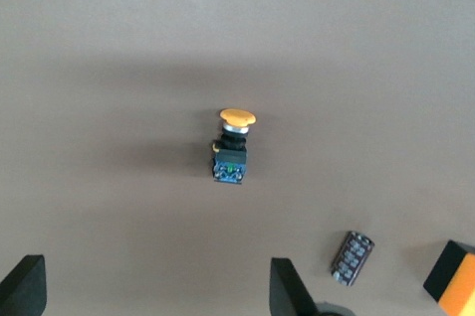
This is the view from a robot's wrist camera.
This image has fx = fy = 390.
(1) To reach the orange cube at column 467, row 286, does the small black cylinder need to go left or right, judging by the image?
Solution: right
(2) Compared with the button, which side is the orange cube at column 467, row 286 on in the image, left or right?
Solution: right
(3) Regarding the picture, is the button down or up from the small black cylinder?
Solution: up
(4) In the camera image, is the orange cube at column 467, row 286 up or down from the button?
Solution: down
